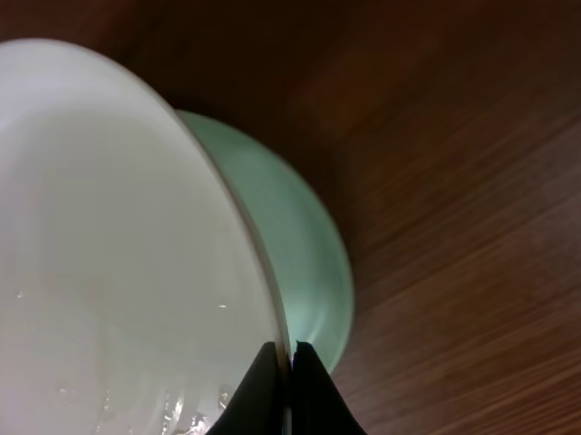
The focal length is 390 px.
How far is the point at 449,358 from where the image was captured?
21.3cm

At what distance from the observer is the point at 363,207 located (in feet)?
0.63

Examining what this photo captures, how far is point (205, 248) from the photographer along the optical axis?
0.368ft

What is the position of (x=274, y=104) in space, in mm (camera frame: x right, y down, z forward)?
(-8, -52, 181)

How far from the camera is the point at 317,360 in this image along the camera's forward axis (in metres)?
0.08

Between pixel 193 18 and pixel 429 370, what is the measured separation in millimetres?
216

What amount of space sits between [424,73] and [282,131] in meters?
0.07

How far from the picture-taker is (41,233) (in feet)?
0.44

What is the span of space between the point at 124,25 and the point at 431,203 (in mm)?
165

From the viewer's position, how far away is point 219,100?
0.18 metres

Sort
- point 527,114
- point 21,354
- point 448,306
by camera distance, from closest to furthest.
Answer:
point 21,354
point 527,114
point 448,306

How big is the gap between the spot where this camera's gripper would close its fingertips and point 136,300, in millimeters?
56

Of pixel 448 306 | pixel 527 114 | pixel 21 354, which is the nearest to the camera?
pixel 21 354

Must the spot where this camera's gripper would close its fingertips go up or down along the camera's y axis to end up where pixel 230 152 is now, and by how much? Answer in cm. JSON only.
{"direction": "up", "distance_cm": 6.5}

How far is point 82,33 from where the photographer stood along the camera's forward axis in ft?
0.60

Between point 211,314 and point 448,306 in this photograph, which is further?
point 448,306

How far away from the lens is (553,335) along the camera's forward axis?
0.656 feet

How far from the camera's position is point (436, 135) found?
0.18 meters

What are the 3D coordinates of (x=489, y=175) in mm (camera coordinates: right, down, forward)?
(91, -19, 179)

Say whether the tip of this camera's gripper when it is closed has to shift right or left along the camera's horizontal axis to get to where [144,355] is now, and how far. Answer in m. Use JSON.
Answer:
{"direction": "left", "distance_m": 0.046}

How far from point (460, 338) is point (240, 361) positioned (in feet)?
0.47

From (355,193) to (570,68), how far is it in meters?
0.10

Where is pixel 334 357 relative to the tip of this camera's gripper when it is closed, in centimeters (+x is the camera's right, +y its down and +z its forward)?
(2.5, 4.3, 12.3)

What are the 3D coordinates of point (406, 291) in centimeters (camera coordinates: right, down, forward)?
(6.0, 3.8, 20.4)

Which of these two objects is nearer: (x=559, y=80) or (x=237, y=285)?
(x=237, y=285)

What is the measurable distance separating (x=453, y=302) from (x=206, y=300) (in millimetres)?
140

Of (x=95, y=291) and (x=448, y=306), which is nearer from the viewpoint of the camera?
(x=95, y=291)
